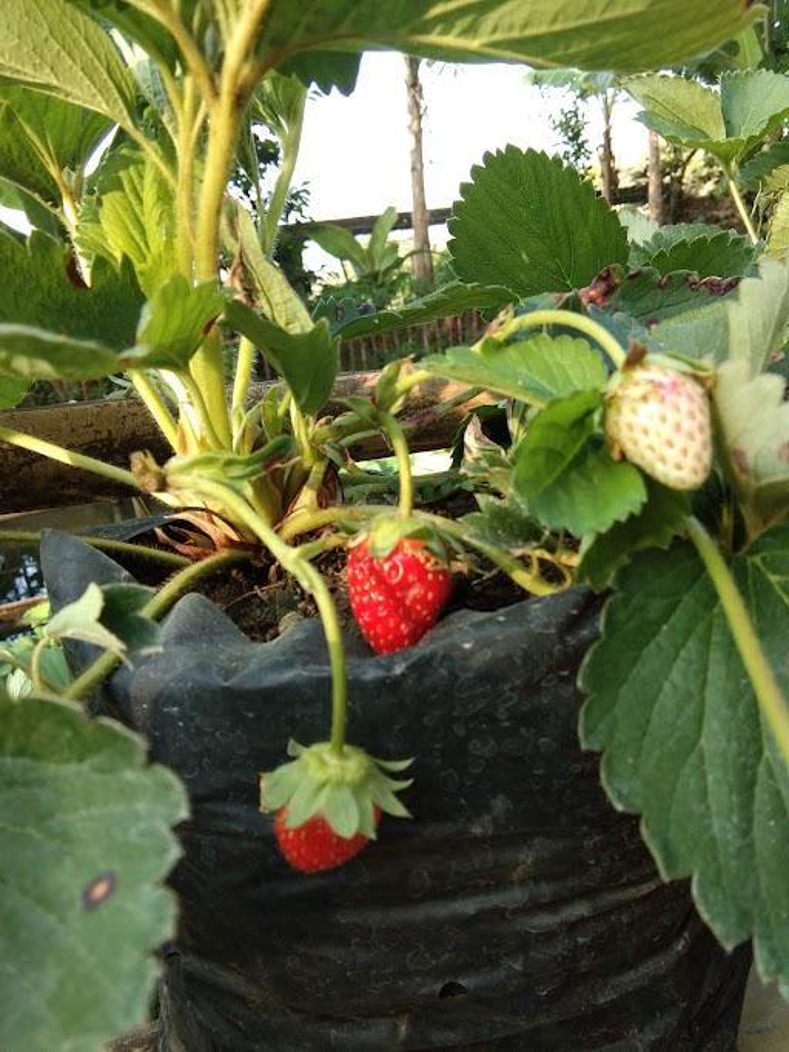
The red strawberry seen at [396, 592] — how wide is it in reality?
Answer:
2.4 cm.
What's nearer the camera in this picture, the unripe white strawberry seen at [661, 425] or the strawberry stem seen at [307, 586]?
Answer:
The unripe white strawberry.
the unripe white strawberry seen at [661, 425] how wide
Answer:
2.3 cm.
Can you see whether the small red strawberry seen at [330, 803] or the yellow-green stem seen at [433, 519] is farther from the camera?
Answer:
The yellow-green stem.
